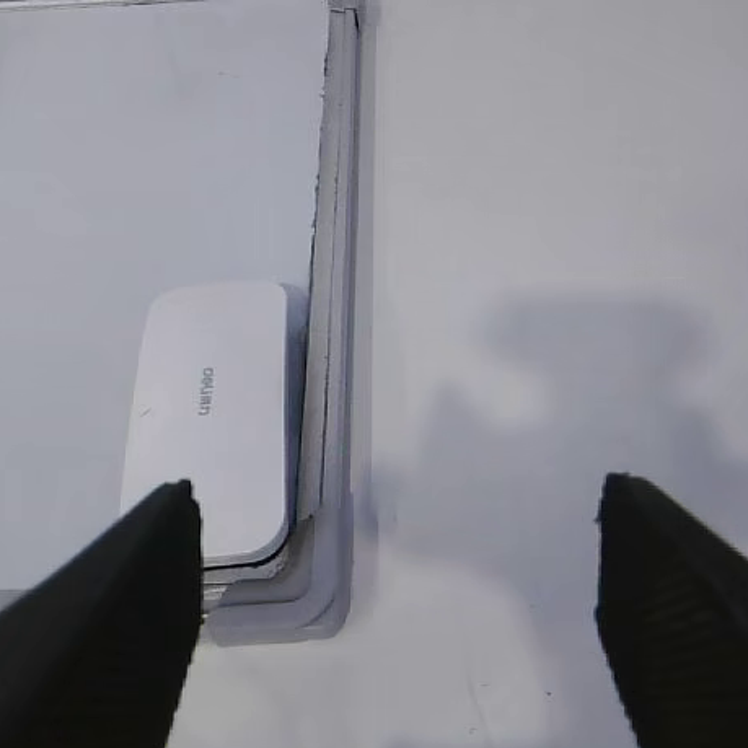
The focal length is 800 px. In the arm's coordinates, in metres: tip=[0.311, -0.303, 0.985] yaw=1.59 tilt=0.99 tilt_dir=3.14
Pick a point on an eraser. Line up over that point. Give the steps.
Eraser: at (211, 421)
Spot straight below the gripper: (370, 728)
Gap right in the image ≈ -0.065 m
Gap up in the image ≈ 0.110 m
Image right, in the arm's axes = (cos(yaw), sin(yaw)) = (cos(1.59), sin(1.59)) = (-0.019, 1.000)
Image up, in the arm's axes = (-sin(yaw), cos(yaw)) = (-1.000, -0.019)
Move = gap right × image right + gap up × image up = -0.065 × (-0.019, 1.000) + 0.110 × (-1.000, -0.019) = (-0.109, -0.067) m
New position = tip + move = (0.311, -0.303) + (-0.109, -0.067) = (0.202, -0.370) m
Distance to move = √((-0.109)² + (-0.067)²) = 0.128 m
Lined up before the move (within 0.02 m)? 0.128 ≥ 0.02, so no
